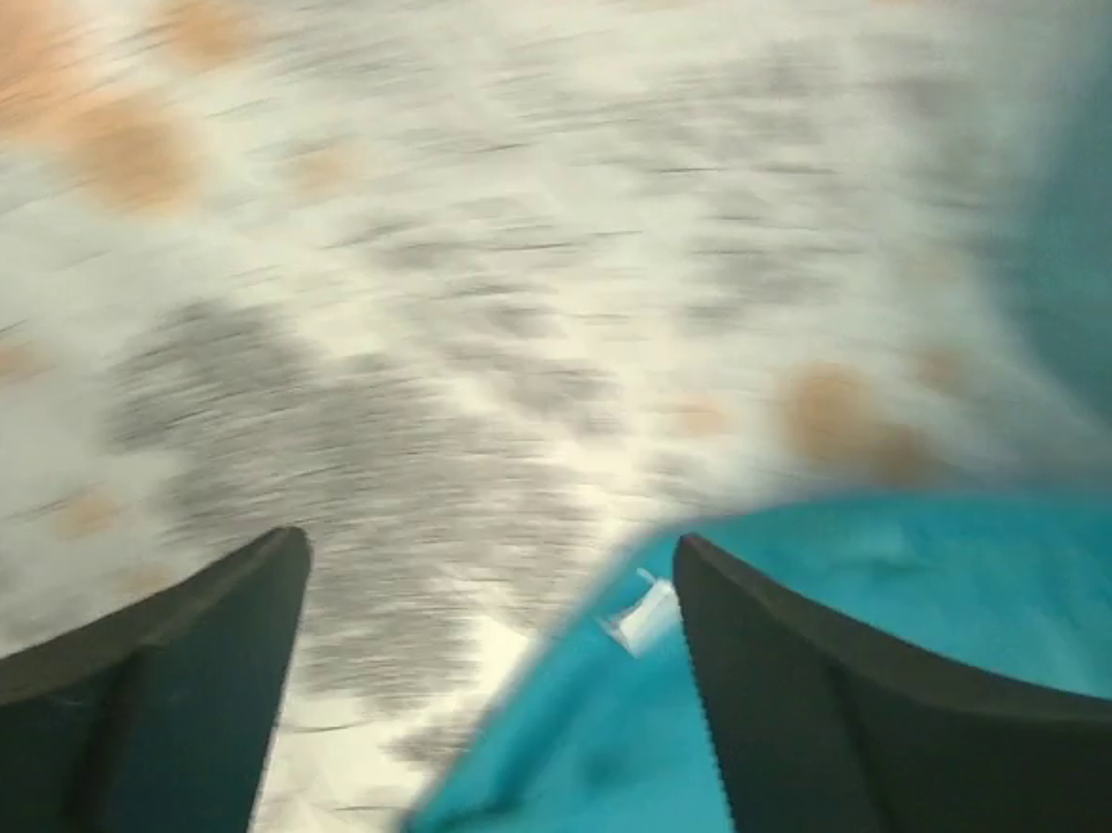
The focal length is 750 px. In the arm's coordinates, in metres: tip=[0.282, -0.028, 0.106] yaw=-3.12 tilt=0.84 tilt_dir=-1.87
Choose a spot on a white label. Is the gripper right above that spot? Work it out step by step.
White label: pixel (654, 614)
Spot straight below the gripper: (397, 496)
Error right in the picture ≈ 0.088 m
Error up in the picture ≈ -0.045 m
Picture right, in the arm's axes = (cos(yaw), sin(yaw)) = (cos(-3.12), sin(-3.12)) = (-1.000, -0.022)
Picture up, in the arm's axes = (-sin(yaw), cos(yaw)) = (0.022, -1.000)
Move = error right × picture right + error up × picture up = 0.088 × (-1.000, -0.022) + (-0.045) × (0.022, -1.000) = (-0.089, 0.043) m
Goal = tip + move = (0.282, -0.028) + (-0.089, 0.043) = (0.193, 0.015) m
Length of the move = √((-0.089)² + 0.043²) = 0.099 m
Lined up (within 0.02 m)? 0.099 ≥ 0.02, so no
